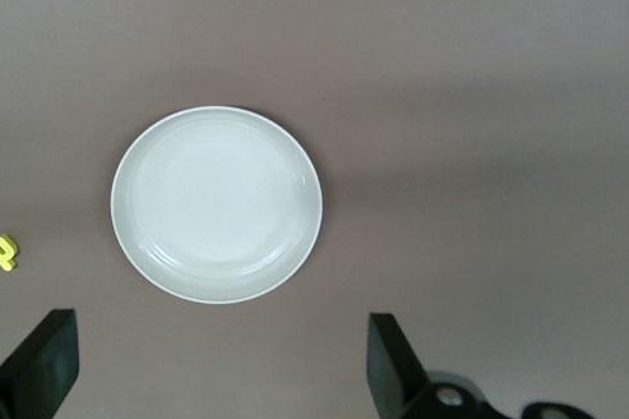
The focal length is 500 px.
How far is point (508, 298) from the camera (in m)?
0.51
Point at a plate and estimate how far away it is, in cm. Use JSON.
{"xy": [218, 192], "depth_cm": 48.1}
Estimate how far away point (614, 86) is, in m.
0.46
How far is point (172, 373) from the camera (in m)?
0.54
